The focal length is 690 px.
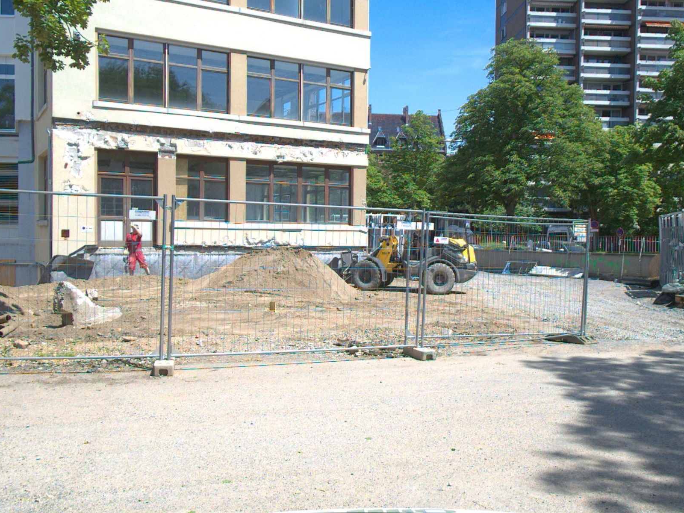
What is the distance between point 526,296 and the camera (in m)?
20.9

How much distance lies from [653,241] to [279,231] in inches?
621

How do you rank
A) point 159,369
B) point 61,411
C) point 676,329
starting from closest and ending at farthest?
point 61,411, point 159,369, point 676,329

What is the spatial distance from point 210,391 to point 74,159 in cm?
2065

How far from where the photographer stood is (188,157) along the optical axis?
27.9 meters

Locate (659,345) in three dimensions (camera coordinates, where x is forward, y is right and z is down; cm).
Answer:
(1128, 526, 140)

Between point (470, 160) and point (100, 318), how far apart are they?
30.3m

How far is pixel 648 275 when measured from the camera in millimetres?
28703

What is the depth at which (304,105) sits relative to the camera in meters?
36.5

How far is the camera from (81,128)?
2574 cm

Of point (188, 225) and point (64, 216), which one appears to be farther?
point (188, 225)

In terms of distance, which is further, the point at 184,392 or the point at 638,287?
the point at 638,287

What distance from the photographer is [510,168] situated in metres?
38.4

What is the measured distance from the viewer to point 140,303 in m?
16.3

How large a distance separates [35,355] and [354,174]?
76.1 feet

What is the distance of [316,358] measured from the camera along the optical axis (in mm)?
9432

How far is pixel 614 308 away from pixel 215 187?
19167mm

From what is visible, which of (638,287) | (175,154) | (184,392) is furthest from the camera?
(175,154)

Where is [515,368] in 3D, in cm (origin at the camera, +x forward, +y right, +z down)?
(893, 226, 139)

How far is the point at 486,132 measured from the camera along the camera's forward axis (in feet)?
132

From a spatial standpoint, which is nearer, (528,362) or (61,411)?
(61,411)

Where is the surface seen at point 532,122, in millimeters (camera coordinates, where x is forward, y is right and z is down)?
(39000, 10895, -7302)

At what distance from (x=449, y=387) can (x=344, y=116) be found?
26607 millimetres
